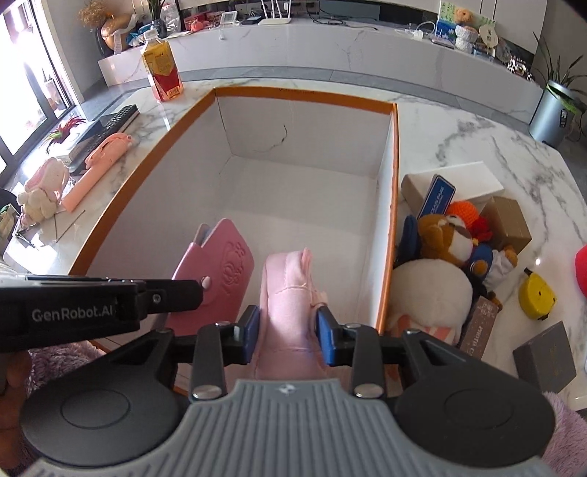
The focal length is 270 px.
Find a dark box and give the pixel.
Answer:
(542, 355)

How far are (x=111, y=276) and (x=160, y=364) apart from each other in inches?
7.14

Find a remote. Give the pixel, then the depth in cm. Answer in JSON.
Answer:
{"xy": [109, 124], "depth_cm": 45.6}

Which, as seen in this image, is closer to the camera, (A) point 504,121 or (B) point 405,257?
(B) point 405,257

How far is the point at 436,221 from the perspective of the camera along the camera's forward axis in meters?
0.242

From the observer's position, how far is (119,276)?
0.691ft

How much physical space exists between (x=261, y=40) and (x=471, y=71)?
4.385ft

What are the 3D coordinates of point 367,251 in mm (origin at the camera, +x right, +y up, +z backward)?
(84, -3, -288)

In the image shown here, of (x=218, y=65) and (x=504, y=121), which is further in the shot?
(x=218, y=65)

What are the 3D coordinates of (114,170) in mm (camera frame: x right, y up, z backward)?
(-310, 138, -405)

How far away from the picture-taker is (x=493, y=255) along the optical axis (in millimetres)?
227

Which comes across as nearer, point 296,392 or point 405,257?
point 296,392

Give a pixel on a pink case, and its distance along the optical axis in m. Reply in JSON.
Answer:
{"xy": [99, 165], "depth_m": 0.387}

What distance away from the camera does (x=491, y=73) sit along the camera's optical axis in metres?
1.073

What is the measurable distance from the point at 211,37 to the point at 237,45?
20.6 cm

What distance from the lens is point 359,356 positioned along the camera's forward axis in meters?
0.072

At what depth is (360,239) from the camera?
0.297 metres

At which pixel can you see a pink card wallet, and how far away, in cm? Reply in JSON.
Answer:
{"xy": [220, 264], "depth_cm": 19.1}

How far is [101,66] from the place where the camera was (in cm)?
167.3

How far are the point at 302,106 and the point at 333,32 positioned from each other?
58.99 inches

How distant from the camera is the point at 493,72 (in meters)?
1.060

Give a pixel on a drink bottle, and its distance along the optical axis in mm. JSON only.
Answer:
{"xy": [163, 73], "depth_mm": 476}

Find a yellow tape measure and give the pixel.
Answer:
[538, 297]
